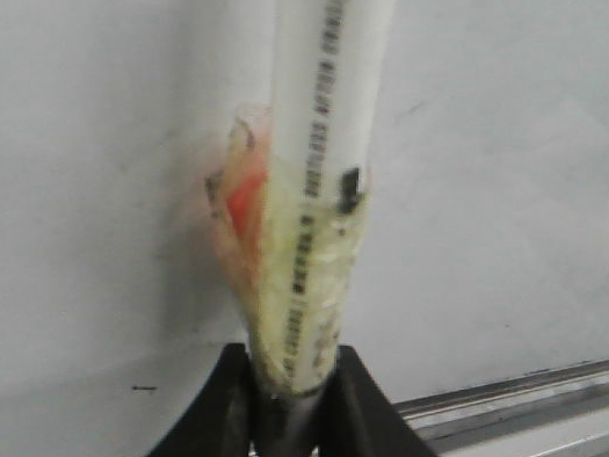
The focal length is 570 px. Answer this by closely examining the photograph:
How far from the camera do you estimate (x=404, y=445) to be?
7.9 cm

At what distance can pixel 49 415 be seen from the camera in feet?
0.359

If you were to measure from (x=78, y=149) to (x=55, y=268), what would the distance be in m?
0.022

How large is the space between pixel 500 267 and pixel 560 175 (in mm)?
27

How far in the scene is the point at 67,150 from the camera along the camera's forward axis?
8.1 centimetres

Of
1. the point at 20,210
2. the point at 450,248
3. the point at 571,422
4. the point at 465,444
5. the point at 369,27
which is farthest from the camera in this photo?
the point at 571,422

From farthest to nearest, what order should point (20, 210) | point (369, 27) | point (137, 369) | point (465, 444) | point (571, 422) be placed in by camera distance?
point (571, 422) → point (465, 444) → point (137, 369) → point (20, 210) → point (369, 27)

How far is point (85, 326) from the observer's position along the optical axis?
101 millimetres

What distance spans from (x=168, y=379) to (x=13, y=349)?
0.032 meters

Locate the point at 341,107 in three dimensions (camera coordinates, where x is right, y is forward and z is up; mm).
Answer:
(4, 65, 14)

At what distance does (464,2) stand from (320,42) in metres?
0.044

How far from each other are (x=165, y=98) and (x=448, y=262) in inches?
3.20

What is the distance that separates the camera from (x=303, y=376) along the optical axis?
89 mm

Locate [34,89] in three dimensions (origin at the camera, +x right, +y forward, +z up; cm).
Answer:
(-3.5, 7.4, 1.8)

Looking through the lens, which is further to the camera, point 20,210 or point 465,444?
point 465,444

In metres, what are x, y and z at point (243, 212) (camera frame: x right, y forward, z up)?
(-0.009, 0.084, 0.002)

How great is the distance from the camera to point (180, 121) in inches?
3.34

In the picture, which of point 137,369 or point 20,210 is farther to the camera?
point 137,369

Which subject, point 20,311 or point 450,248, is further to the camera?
point 450,248

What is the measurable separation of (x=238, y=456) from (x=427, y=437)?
130 millimetres

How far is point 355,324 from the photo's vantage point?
0.135 metres

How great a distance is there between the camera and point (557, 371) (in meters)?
0.207

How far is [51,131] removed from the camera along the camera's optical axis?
78 mm
